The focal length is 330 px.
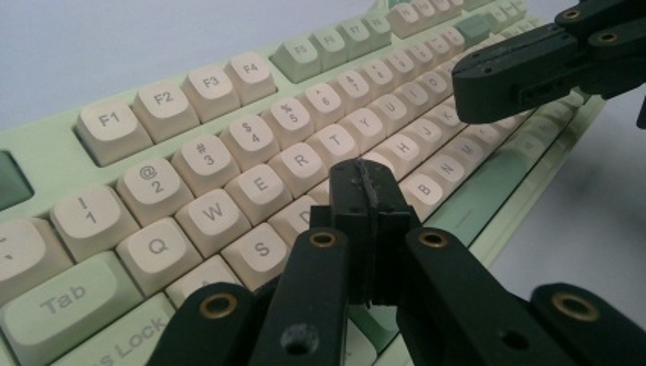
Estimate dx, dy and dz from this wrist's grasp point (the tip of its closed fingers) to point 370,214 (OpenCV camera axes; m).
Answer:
(0.001, 0.005, -0.035)

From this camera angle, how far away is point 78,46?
0.17 meters

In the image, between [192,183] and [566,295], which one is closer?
[566,295]

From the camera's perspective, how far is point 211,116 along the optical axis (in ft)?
0.42

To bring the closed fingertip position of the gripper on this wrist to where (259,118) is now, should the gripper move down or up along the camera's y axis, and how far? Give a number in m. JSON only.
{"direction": "up", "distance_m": 0.027}

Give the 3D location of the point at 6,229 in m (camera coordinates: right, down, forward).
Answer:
(-0.082, 0.012, 0.085)

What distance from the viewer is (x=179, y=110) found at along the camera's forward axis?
0.387 feet

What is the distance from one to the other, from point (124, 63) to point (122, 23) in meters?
0.04

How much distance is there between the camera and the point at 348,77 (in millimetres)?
153

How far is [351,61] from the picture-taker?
0.562ft

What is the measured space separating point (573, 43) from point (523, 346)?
128 millimetres

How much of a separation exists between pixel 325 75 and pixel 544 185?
12.3 cm

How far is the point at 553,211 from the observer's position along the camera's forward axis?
187 mm

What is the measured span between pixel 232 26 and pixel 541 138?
0.20m

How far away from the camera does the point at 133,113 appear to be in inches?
4.57

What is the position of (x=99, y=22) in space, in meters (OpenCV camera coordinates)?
(-0.129, -0.093, 0.190)

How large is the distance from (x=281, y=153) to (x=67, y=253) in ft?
0.24

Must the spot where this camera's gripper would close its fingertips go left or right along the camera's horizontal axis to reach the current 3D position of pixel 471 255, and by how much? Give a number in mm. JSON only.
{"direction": "right", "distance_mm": 20}

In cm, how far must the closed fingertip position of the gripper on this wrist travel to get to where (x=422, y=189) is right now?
3.7

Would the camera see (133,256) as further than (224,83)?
No

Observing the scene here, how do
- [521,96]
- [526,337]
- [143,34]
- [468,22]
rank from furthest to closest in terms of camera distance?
[468,22]
[143,34]
[521,96]
[526,337]

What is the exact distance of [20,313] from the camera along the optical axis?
0.08 meters

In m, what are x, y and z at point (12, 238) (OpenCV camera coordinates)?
(-0.080, 0.014, 0.084)

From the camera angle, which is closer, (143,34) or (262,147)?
(262,147)

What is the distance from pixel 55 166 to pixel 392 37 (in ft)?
0.58

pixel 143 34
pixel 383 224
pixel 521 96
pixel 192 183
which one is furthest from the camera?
pixel 143 34

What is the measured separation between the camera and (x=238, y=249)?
10.2 cm
